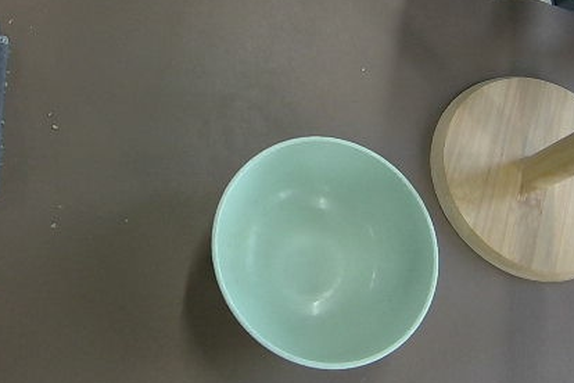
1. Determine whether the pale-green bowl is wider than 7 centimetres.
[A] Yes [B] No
[A]
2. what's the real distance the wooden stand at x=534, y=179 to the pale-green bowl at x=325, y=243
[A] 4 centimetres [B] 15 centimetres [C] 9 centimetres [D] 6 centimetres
[B]
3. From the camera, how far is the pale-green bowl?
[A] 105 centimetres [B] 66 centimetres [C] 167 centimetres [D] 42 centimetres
[D]
